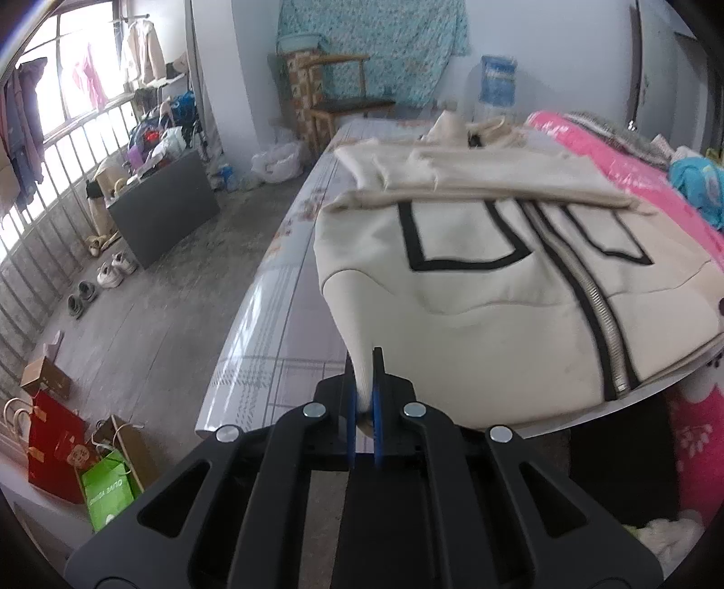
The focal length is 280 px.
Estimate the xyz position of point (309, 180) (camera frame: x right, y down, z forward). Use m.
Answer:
(-0.085, -0.170, 0.408)

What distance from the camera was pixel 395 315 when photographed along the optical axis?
17.4 cm

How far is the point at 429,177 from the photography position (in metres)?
0.32

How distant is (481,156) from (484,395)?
0.38 metres

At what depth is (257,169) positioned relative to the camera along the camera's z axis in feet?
4.83

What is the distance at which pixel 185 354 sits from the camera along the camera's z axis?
0.77 meters

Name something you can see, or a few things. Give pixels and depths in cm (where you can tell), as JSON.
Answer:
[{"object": "dark board", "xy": [167, 212], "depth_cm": 110.1}, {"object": "wooden chair", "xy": [348, 91], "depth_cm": 166.6}, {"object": "barred window", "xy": [68, 118]}, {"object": "turquoise patterned sheet", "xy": [385, 41]}]

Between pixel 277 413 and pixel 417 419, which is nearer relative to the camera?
pixel 417 419

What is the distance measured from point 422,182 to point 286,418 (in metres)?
0.31

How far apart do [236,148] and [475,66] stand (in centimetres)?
178.2

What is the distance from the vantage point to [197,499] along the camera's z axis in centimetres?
4.1

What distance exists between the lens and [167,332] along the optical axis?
0.83 m

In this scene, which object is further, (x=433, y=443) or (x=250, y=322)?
(x=250, y=322)

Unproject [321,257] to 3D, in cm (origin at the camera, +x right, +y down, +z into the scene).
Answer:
(-3.5, -2.5, 22.3)

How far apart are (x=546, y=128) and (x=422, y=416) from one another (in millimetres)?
974

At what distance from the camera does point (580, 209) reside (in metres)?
0.30

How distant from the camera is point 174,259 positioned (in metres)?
1.13

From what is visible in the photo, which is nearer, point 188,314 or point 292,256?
point 292,256
